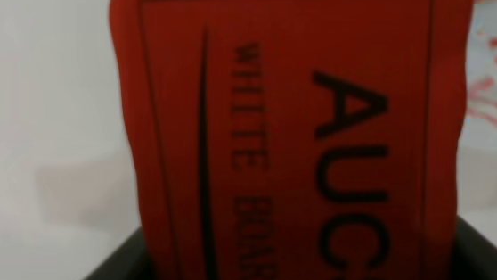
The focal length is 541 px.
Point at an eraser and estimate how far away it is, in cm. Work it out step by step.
Location: (294, 132)
Endpoints: (125, 124), (462, 124)
Apparent size = 462 − 125 = 337 px
Real size ≈ 5.7 cm
Distance = focal length × real size / apparent size = 541 × 5.7 / 337 = 9.2 cm
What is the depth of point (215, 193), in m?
0.095
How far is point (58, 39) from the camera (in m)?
0.183
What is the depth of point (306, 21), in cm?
8.7
